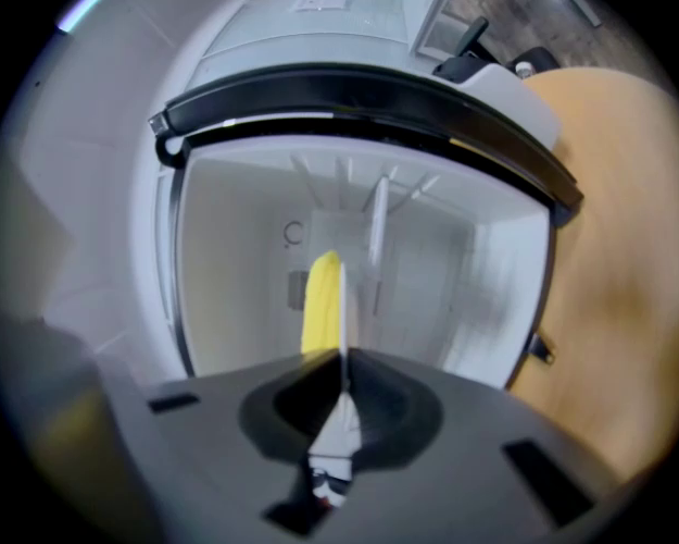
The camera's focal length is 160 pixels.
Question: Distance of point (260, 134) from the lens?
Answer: About 10.2 centimetres from the camera.

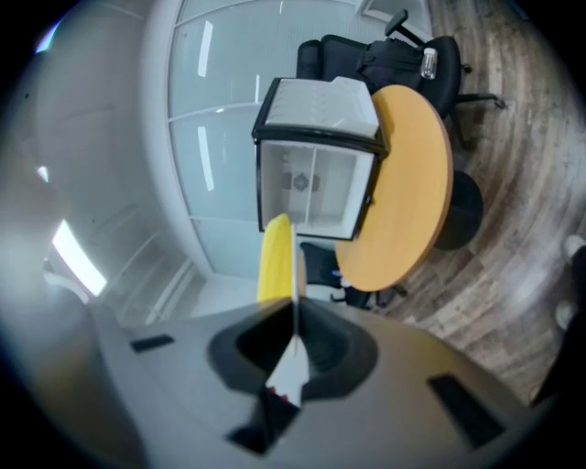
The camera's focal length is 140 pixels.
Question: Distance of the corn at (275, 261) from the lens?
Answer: About 13.8 centimetres from the camera.

